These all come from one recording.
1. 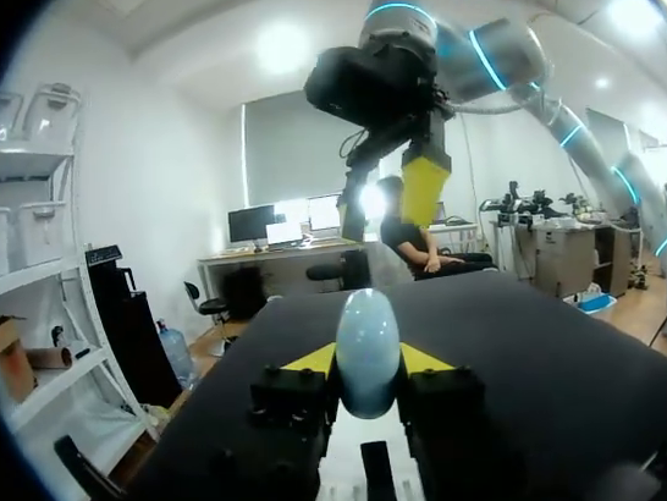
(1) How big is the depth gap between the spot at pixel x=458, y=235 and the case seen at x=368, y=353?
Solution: 2.36 metres
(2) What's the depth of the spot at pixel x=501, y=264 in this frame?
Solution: 2.19 metres
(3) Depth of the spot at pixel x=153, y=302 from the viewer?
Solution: 1.61 metres
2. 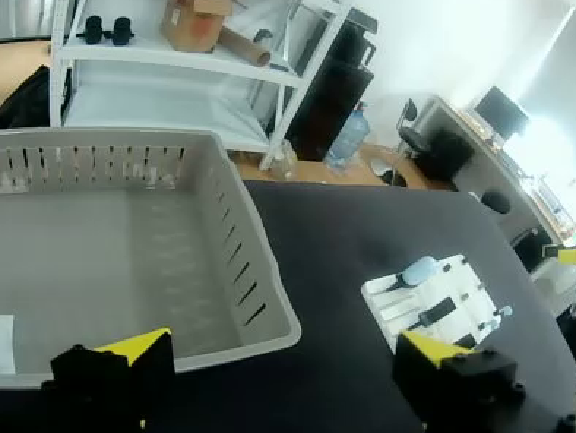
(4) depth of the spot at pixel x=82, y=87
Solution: 1.33 metres
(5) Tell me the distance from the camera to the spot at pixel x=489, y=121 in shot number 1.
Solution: 2.37 metres
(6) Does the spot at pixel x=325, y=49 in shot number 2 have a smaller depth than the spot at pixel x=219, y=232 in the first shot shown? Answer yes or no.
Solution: Yes
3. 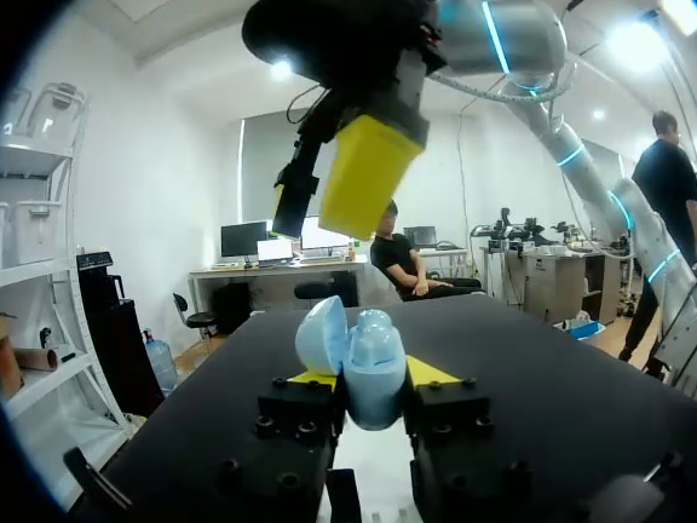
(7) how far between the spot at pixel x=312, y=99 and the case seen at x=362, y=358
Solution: 3.04 metres
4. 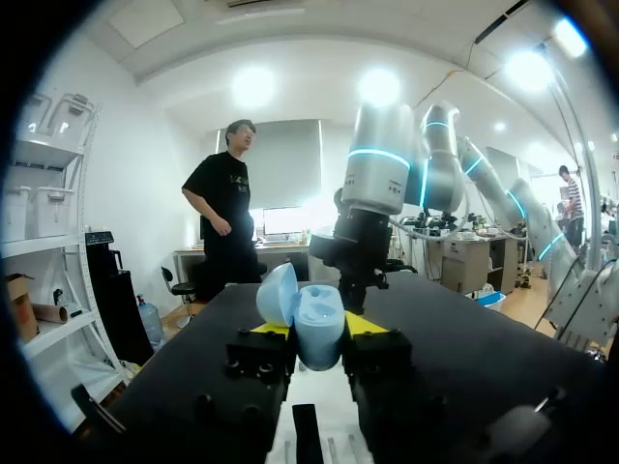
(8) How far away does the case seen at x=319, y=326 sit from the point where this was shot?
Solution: 0.09 metres
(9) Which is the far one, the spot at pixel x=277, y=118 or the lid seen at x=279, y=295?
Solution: The spot at pixel x=277, y=118
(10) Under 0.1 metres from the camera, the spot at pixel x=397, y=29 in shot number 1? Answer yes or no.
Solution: No
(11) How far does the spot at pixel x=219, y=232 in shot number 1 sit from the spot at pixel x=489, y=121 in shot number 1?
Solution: 3.40 metres
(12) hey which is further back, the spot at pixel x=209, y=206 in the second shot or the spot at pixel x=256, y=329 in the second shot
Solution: The spot at pixel x=209, y=206 in the second shot
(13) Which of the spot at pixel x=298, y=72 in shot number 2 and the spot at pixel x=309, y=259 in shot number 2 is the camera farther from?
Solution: The spot at pixel x=298, y=72 in shot number 2
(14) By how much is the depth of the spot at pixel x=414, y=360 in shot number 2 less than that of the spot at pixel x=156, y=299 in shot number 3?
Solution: 1.54 metres
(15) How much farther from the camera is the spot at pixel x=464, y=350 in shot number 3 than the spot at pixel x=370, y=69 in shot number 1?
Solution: 0.21 metres
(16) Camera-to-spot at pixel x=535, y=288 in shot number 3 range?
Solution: 1.52 metres
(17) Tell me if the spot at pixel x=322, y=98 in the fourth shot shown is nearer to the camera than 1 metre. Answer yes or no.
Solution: No
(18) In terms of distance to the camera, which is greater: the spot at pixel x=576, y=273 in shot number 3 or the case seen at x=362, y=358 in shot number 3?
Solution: The spot at pixel x=576, y=273 in shot number 3
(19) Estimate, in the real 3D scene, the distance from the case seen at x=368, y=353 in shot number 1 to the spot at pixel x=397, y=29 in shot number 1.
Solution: 0.28 metres
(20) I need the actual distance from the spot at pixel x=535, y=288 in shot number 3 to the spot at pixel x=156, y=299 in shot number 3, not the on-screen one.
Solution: 2.97 metres
